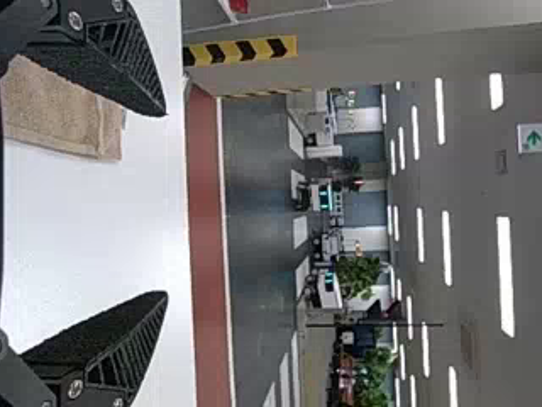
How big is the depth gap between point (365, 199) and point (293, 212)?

~9.2 feet

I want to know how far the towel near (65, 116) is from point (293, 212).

~21.0 feet

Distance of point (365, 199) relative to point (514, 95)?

~20.7 feet

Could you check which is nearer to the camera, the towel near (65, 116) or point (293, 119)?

The towel near (65, 116)

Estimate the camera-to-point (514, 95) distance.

~10.8 feet

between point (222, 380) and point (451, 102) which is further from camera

Point (451, 102)

